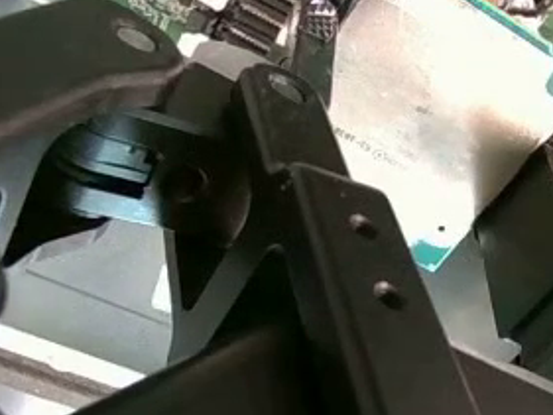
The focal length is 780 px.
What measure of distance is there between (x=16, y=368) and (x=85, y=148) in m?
0.086

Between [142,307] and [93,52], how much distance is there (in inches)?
4.32

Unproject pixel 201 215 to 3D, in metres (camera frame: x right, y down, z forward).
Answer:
(-0.011, 0.001, 0.120)

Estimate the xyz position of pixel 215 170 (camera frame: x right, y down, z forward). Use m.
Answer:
(-0.009, -0.005, 0.117)

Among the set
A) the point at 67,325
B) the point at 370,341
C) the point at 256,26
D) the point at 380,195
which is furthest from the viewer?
the point at 256,26

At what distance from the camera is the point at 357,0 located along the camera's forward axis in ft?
0.462

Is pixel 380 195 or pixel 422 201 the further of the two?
pixel 422 201

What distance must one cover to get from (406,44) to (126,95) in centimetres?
5.8

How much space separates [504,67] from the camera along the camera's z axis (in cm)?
14.3

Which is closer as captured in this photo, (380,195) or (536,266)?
(380,195)

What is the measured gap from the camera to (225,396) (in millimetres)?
73

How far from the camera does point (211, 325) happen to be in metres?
0.109

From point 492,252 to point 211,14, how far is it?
0.503ft

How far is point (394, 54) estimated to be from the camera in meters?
0.144

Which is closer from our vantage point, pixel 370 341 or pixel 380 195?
pixel 370 341

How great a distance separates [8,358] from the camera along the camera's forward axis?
0.578ft

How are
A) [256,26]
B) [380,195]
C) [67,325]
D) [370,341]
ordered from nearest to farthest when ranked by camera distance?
1. [370,341]
2. [380,195]
3. [67,325]
4. [256,26]

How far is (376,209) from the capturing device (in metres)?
0.099

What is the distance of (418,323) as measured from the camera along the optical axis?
0.270 feet

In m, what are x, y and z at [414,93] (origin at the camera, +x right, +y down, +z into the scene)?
(0.026, -0.021, 0.147)

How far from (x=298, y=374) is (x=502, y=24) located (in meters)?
0.089

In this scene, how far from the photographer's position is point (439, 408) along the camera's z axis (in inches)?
2.85
